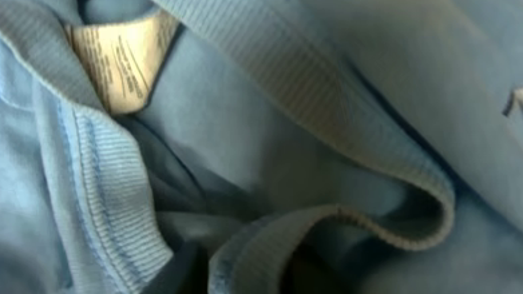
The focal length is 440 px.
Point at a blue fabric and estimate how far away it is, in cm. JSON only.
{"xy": [373, 123], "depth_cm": 9.9}
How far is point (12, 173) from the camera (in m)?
0.119
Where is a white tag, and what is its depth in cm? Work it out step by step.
Location: (121, 48)
Edges: (122, 23), (138, 110)
Span in the image = √((138 − 122)² + (110 − 23)²) = 88 px
Real span ≈ 2.5 cm
Depth = focal length × real span ÷ span in the image = 440 × 2.5 ÷ 88 = 12.5 cm
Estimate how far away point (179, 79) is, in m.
0.126
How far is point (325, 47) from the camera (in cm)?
10.1
